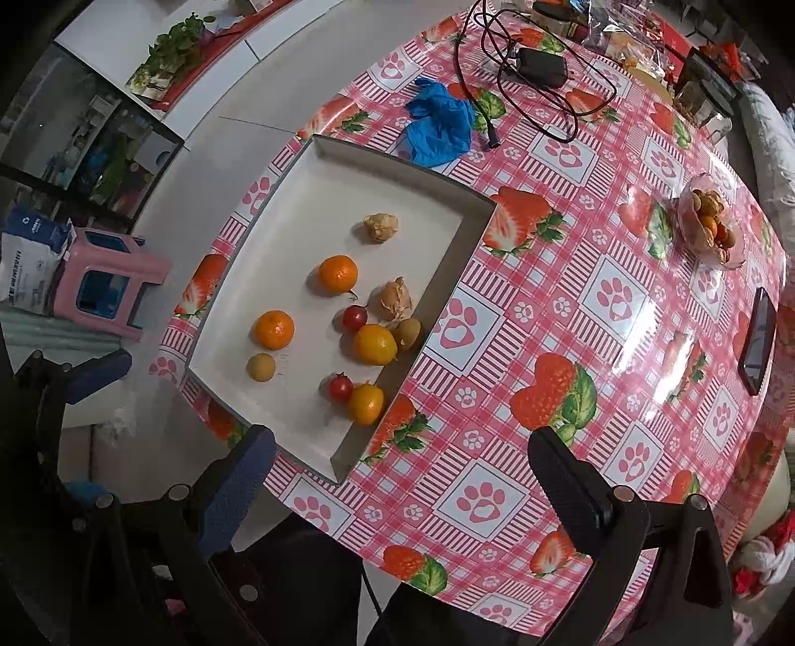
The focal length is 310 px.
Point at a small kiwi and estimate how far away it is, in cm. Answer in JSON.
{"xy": [408, 332], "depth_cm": 24.9}
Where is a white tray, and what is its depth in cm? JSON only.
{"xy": [297, 209], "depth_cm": 29.3}
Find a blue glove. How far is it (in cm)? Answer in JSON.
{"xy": [440, 123], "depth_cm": 27.2}
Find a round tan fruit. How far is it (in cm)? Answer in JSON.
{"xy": [261, 368], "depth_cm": 26.5}
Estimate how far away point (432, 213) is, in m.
0.275
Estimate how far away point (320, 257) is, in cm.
28.5
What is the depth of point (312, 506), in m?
0.273
